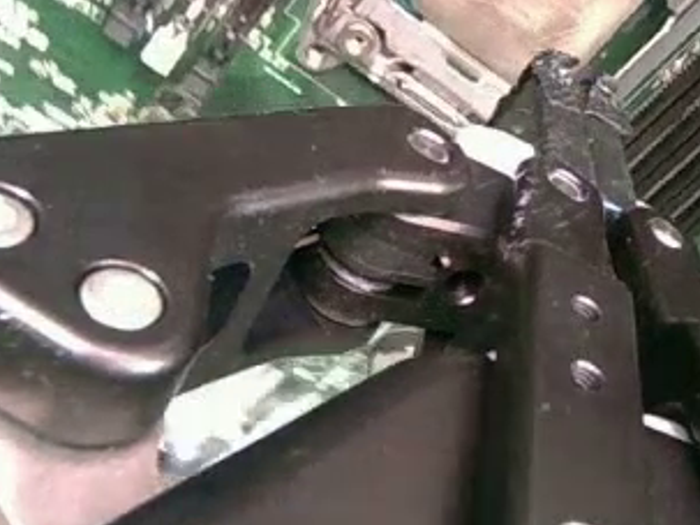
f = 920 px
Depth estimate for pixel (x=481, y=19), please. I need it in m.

Roughly 0.207 m from the viewpoint.

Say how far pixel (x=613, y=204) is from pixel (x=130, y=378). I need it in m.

Approximately 0.078 m.

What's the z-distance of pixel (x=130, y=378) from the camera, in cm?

I'd say 7.0 cm.

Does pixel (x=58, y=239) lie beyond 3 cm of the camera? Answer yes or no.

Yes.

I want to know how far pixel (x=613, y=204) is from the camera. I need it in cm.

Roughly 12.5 cm from the viewpoint.

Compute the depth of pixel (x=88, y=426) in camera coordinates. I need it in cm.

Depth: 7.2 cm.

